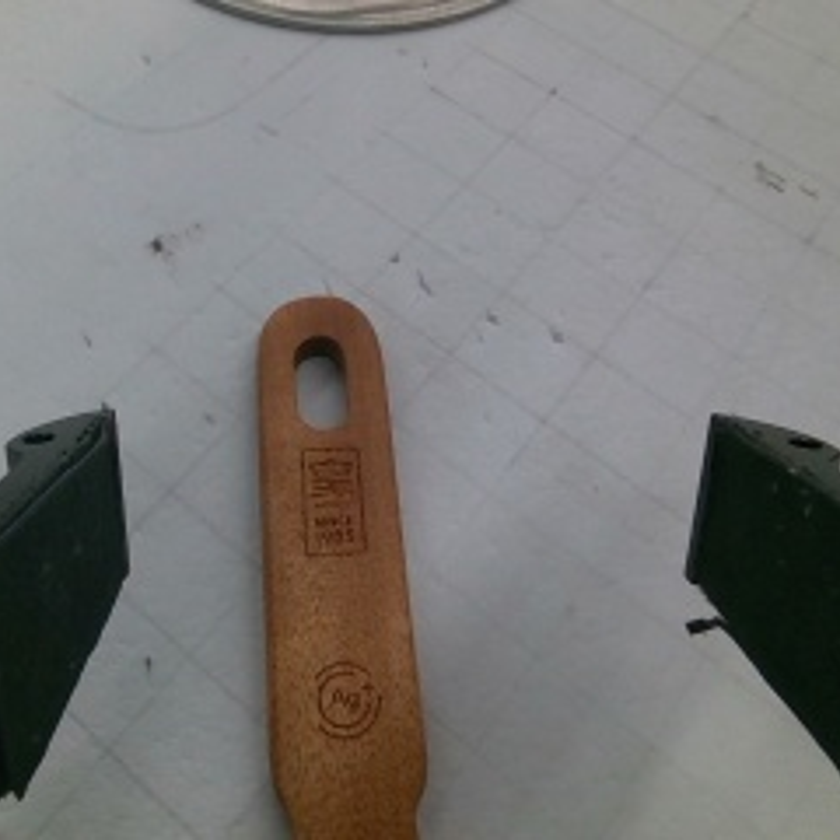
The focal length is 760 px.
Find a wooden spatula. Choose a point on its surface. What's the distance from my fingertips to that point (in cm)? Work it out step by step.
Where the fingertips would meet: pixel (397, 470), depth ≈ 11.4 cm
Wooden spatula: pixel (341, 638), depth ≈ 12.6 cm
Forward = object depth − fingertip depth = 12.6 − 11.4 = 1.2 cm
Right of the fingertips ≈ -0.8 cm
Down from the fingertips ≈ 2.9 cm
Distance = √(forward² + right² + down²) = √(1.2² + (-0.8)² + 2.9²) = 3.2 cm
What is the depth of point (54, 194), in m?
0.175
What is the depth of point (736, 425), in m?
0.093
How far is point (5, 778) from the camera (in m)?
0.069
